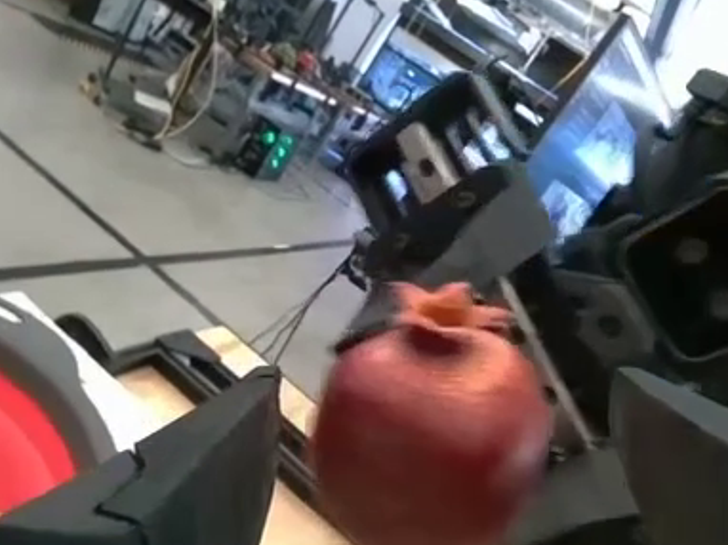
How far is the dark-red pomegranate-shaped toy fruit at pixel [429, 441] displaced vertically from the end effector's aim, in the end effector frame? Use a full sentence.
The gripper's vertical error to the dark-red pomegranate-shaped toy fruit at pixel [429, 441], expressed in its own frame, is 0.9 cm down.

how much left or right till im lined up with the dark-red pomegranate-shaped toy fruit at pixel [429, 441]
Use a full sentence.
Compared with the fingertips, the dark-red pomegranate-shaped toy fruit at pixel [429, 441] sits off to the side by 0.2 cm to the left.

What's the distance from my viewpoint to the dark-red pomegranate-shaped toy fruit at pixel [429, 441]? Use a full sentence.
The z-distance from the camera to the dark-red pomegranate-shaped toy fruit at pixel [429, 441] is 11.0 cm.

